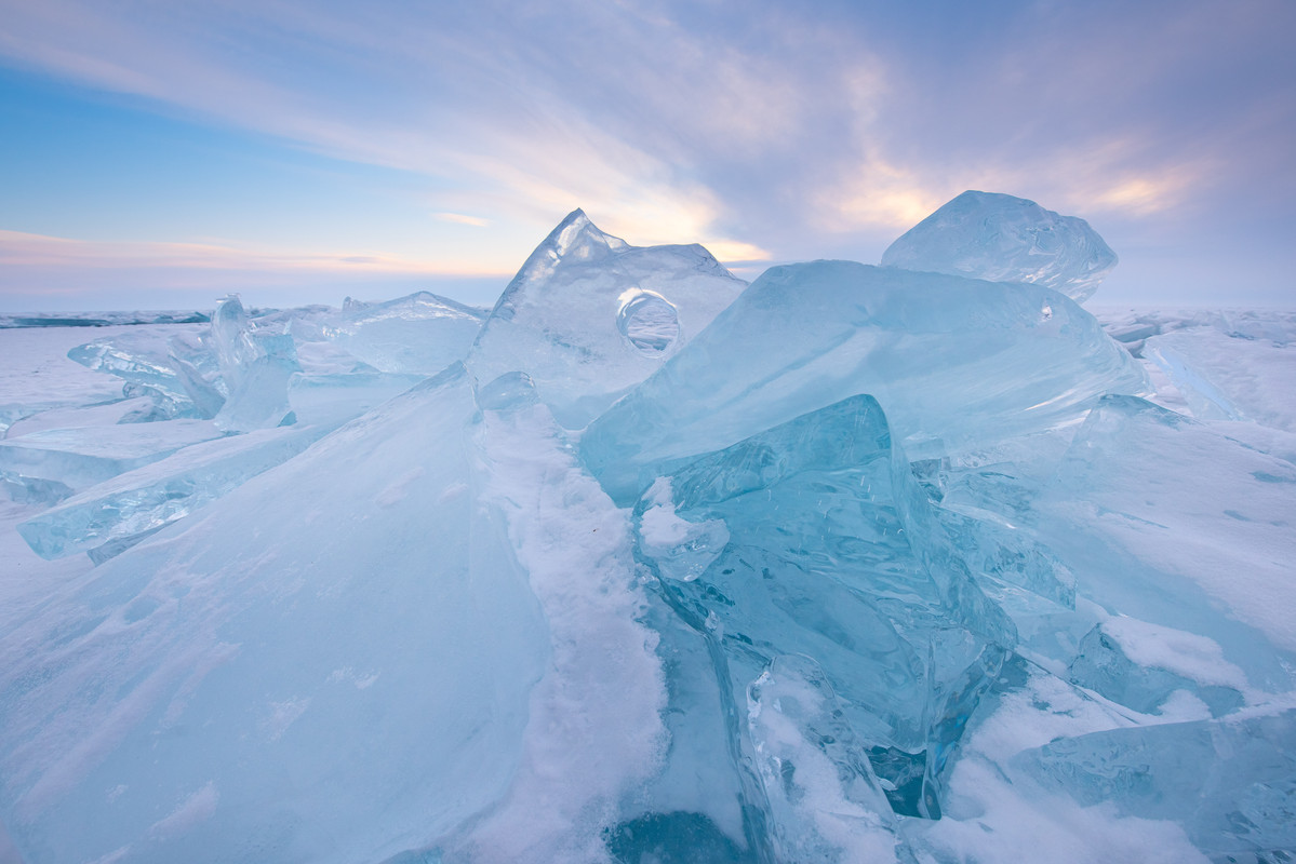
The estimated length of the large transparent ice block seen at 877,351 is 1.20 metres.
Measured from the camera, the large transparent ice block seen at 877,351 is 1.32 metres away.
